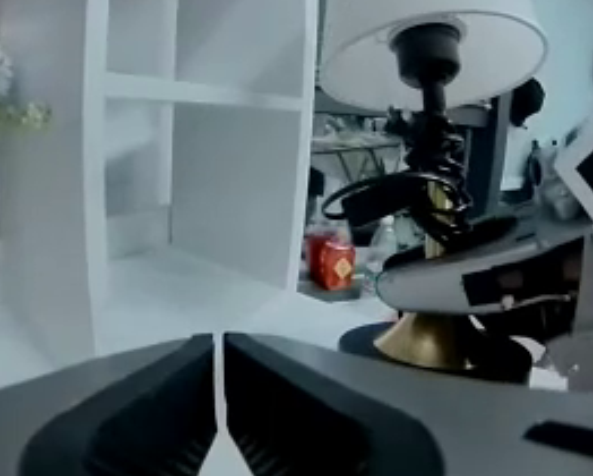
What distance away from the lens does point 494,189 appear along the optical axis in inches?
51.67

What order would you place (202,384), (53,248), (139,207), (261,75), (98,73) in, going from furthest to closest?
(139,207), (261,75), (53,248), (98,73), (202,384)

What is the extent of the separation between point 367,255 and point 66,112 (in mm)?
1067

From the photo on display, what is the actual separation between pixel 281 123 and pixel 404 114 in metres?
0.20

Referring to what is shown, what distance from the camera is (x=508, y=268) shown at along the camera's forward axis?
173 millimetres

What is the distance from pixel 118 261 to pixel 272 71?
1.130ft

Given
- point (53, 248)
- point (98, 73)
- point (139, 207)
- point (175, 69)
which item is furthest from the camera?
point (139, 207)

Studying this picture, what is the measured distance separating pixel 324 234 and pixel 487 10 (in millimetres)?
1091

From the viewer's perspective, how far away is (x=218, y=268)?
19.31 inches

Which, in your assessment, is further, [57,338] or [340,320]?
[340,320]

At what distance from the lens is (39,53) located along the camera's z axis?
0.558ft

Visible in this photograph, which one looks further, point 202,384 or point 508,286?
point 508,286

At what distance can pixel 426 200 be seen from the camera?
227 mm

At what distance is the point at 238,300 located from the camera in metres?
0.43

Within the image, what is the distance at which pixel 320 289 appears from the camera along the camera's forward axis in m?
1.23

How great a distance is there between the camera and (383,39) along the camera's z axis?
229 mm

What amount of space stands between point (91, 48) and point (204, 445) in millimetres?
197

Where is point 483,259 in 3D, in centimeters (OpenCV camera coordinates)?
(9.7, 1.4, 17.9)

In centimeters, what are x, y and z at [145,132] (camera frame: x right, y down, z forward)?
(-24.2, -16.7, 49.7)

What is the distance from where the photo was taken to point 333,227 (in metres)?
1.26

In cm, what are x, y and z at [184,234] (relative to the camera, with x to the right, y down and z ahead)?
(-17.4, -0.1, 52.1)

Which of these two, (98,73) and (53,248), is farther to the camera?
(53,248)

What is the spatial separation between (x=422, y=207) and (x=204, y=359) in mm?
177
